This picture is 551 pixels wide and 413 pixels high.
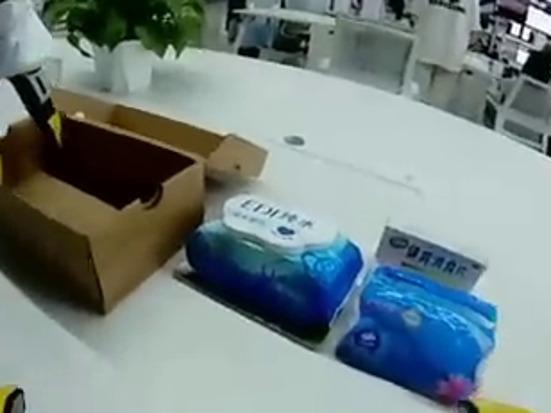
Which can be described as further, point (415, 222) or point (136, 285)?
point (415, 222)

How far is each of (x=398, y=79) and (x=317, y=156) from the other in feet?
4.882

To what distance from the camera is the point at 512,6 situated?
2461mm

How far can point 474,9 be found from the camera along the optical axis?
7.534 feet

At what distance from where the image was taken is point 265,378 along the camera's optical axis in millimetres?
276

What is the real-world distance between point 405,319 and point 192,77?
2.892 feet

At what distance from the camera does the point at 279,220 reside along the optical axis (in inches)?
13.35

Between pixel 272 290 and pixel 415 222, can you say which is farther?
pixel 415 222

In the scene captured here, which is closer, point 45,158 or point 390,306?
point 390,306

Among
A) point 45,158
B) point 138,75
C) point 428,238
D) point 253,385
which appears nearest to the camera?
point 253,385

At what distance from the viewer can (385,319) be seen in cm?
28.4

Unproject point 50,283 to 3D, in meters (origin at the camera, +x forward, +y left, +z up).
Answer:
(0.318, 0.218, -0.074)

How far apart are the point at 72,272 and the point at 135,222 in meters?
0.074

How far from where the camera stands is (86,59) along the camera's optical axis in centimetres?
110.9

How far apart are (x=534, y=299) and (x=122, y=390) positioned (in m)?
0.471

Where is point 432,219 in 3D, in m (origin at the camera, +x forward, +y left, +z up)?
(0.512, -0.226, -0.016)

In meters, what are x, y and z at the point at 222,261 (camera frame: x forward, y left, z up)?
(0.332, 0.047, -0.049)

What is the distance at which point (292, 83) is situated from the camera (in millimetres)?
1030

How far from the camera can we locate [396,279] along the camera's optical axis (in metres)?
0.311

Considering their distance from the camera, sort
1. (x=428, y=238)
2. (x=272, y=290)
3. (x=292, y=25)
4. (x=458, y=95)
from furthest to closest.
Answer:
(x=292, y=25) > (x=458, y=95) > (x=428, y=238) > (x=272, y=290)

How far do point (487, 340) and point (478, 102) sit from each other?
9.819ft

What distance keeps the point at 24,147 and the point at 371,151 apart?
22.89 inches

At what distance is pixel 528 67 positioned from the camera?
210.9 cm
